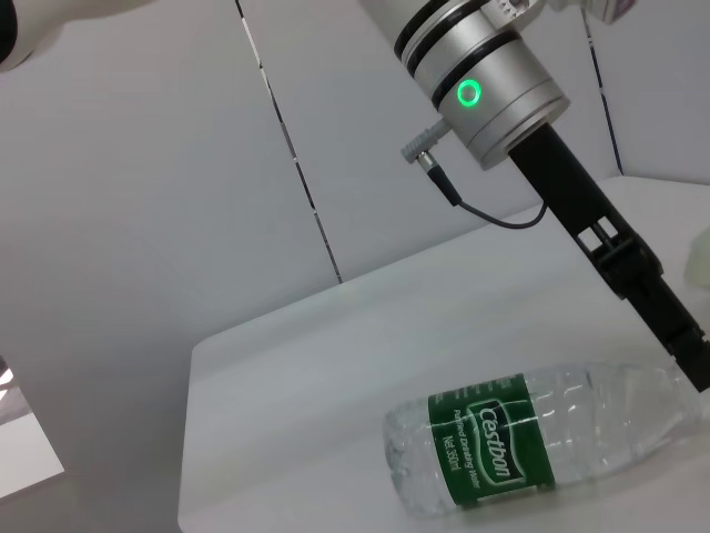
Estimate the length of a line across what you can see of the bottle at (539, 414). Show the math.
Actual size ≈ 5.9 cm
Opposite edges: (530, 372), (556, 486)
Size in pixels = √((556 − 530)² + (486 − 372)²) = 117 px
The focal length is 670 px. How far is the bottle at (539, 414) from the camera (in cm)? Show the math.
Depth = focal length × actual size ÷ size in pixels = 670 × 5.9 ÷ 117 = 33.8 cm
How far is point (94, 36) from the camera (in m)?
0.769
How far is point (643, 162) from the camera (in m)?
0.834
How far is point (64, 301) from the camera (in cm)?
84.5
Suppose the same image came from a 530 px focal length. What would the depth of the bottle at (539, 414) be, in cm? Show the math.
Depth = focal length × actual size ÷ size in pixels = 530 × 5.9 ÷ 117 = 26.7 cm
